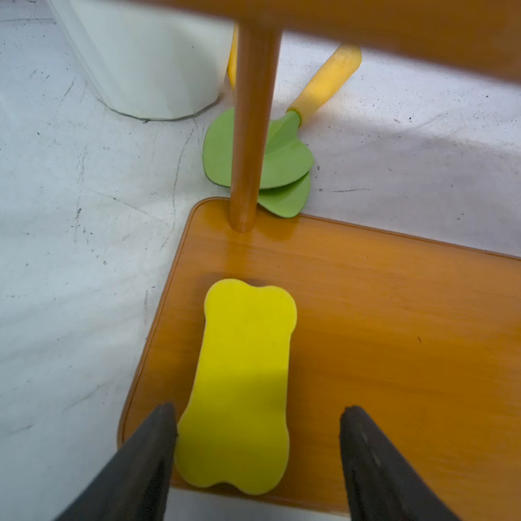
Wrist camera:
The yellow eraser lies at roughly 10cm from the camera.
The span of the yellow eraser from edge to edge is 3cm.
